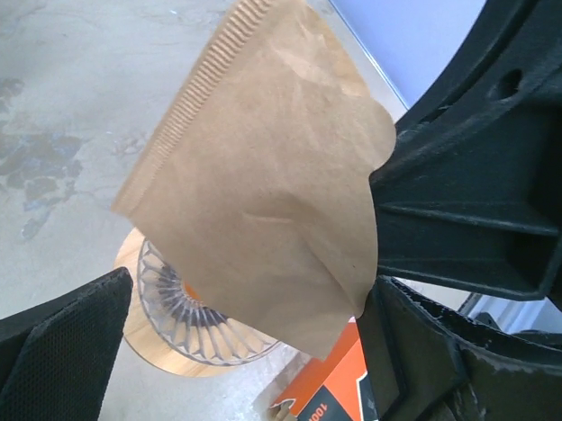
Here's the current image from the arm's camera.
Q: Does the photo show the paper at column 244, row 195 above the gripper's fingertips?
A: yes
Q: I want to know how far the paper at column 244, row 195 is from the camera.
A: about 4.3 inches
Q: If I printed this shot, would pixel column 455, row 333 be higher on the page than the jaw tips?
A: no
